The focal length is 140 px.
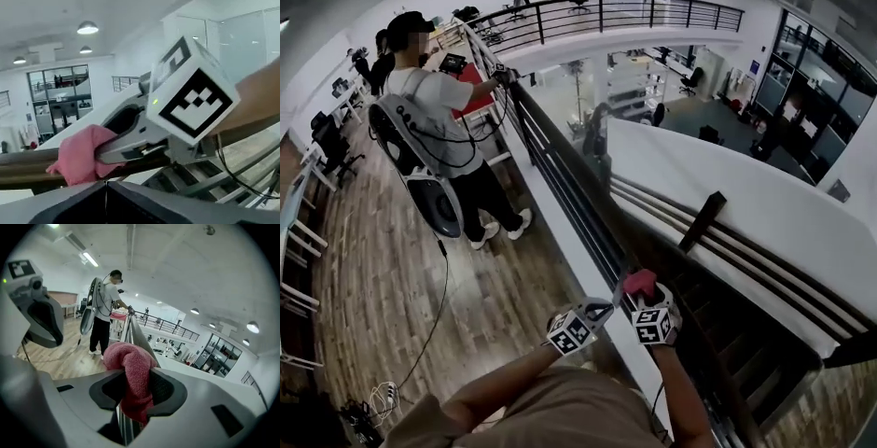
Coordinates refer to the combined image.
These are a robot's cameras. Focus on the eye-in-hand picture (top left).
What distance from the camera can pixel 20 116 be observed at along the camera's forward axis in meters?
6.462

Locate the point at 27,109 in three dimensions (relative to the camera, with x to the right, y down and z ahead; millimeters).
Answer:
(-6286, -171, 6590)

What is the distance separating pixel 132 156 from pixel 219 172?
2.052m

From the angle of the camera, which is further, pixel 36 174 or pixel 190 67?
pixel 36 174

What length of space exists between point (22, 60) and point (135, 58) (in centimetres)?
488.9

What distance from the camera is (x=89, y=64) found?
24.283 feet

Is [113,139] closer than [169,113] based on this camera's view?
No

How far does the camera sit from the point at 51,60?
5255 mm

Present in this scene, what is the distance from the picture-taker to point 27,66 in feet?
19.937

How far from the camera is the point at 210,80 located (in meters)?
0.117

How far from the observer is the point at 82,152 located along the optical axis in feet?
0.582

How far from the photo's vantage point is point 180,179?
2.044 meters

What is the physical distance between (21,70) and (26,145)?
14.706ft

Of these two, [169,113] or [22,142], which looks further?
[22,142]

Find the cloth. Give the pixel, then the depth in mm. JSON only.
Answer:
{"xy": [83, 157], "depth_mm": 177}

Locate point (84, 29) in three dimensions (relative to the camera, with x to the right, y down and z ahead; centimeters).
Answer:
(-126.5, -204.4, 304.6)

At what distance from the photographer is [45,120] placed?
24.266 ft

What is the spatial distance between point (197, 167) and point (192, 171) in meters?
0.127
